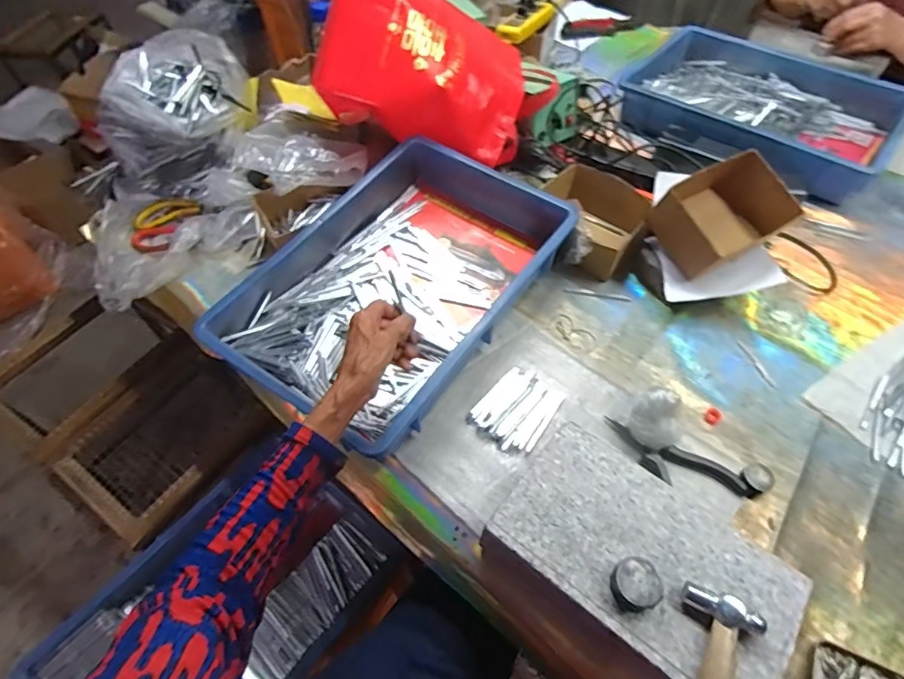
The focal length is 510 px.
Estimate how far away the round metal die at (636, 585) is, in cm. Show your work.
Edges: (636, 556), (636, 613)
True size across the view ≈ 4.7 cm
Size in the image = 613 − 556 = 57 px
Depth = focal length × true size ÷ size in the image = 510 × 4.7 ÷ 57 = 42.1 cm
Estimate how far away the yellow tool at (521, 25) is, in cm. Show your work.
Edges: (501, 37), (554, 4)
True size across the view ≈ 13.2 cm
Size in the image = √((554 − 501)² + (37 − 4)²) = 62 px
Depth = focal length × true size ÷ size in the image = 510 × 13.2 ÷ 62 = 108.6 cm
